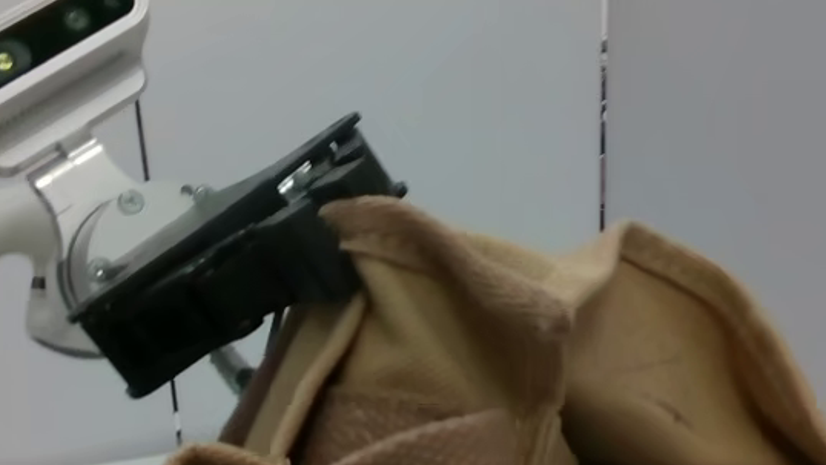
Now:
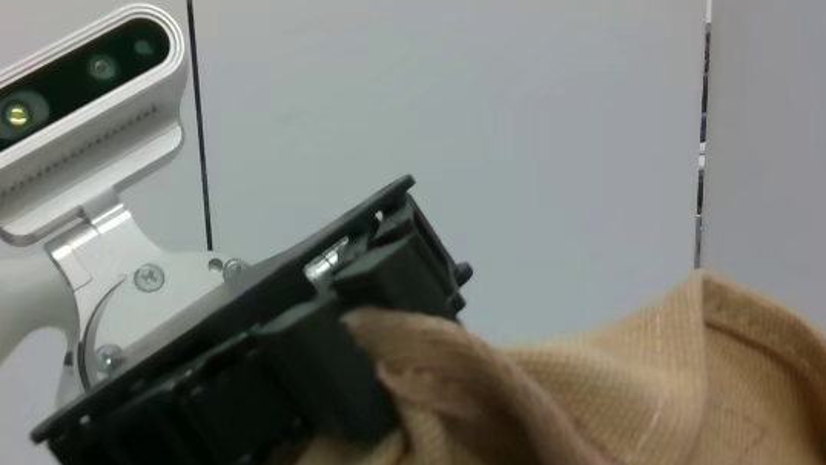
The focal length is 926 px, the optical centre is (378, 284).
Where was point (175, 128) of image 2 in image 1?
[139, 71]
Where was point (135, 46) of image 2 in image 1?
[105, 0]
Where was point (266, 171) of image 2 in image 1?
[208, 119]
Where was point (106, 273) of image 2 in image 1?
[84, 200]
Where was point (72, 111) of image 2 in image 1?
[51, 57]
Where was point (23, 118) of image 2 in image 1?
[8, 64]
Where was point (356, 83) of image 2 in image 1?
[292, 34]
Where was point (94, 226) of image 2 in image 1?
[70, 159]
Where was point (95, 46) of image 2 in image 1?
[70, 0]
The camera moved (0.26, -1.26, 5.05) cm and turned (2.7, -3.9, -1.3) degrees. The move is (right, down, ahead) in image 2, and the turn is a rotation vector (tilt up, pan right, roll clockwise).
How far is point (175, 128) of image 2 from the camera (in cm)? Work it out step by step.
Match in image 1: (139, 71)
Lens distortion: small
Without the rotation = (139, 71) rotated by (-2.7, 3.9, 1.3) degrees = (211, 115)
Shift in x = 211 - 175 = 36 px
Pixels from centre = 211 - 378 = -167 px
Depth = (focal length * move right - pixels from centre * move ahead) / shift = (926 * 0.26 - (-167) * 5.05) / 36 = (240.76 - (-843.35)) / 36 = 1084.11 / 36 = 30.1 cm
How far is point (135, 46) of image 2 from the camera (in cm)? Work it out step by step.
Match in image 1: (105, 0)
Lens distortion: small
Without the rotation = (105, 0) rotated by (-2.7, 3.9, 1.3) degrees = (181, 46)
Shift in x = 181 - 135 = 46 px
Pixels from centre = 181 - 378 = -197 px
Depth = (focal length * move right - pixels from centre * move ahead) / shift = (926 * 0.26 - (-197) * 5.05) / 46 = (240.76 - (-994.85)) / 46 = 1235.61 / 46 = 26.9 cm
